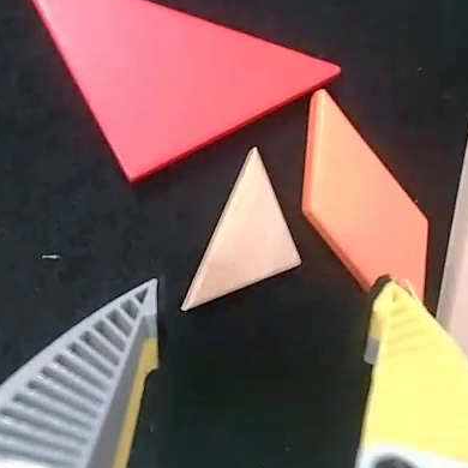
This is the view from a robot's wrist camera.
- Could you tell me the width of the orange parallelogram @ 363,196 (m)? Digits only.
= 0.028
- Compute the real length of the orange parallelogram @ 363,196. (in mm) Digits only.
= 54
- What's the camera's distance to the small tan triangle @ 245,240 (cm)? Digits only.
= 15.4
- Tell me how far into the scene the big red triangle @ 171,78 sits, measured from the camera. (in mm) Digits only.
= 155
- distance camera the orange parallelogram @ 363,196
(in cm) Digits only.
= 15.9
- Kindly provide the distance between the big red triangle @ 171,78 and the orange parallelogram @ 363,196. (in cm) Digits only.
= 6.5
